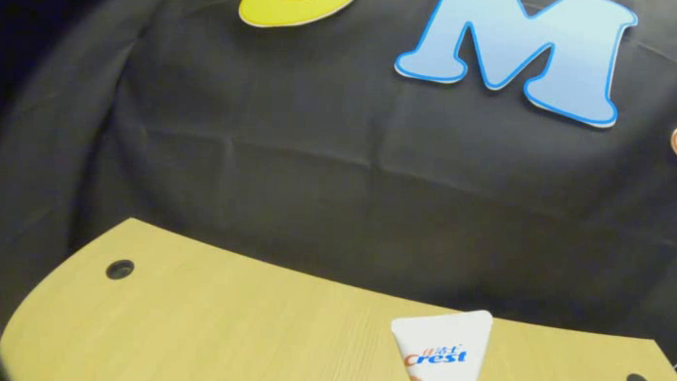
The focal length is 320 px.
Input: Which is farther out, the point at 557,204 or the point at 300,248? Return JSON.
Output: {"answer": "point at 300,248"}
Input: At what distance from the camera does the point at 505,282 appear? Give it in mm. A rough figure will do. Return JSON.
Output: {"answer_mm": 556}
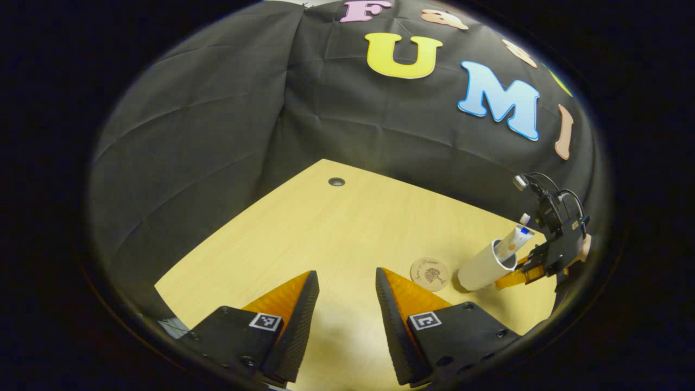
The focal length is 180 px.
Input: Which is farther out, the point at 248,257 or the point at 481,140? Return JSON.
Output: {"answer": "point at 481,140"}
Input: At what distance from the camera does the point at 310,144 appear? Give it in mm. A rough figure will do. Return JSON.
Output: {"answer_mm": 910}
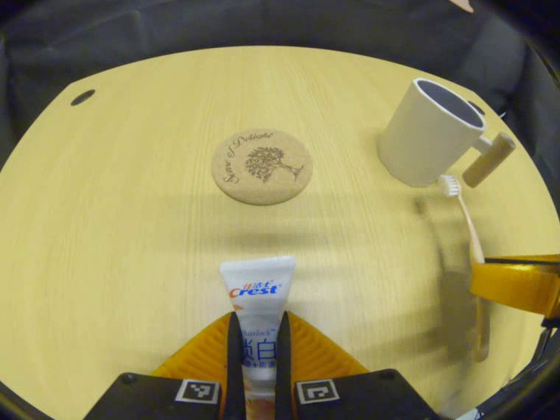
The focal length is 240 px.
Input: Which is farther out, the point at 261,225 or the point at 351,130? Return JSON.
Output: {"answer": "point at 351,130"}
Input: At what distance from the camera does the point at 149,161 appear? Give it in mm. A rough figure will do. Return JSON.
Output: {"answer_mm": 216}
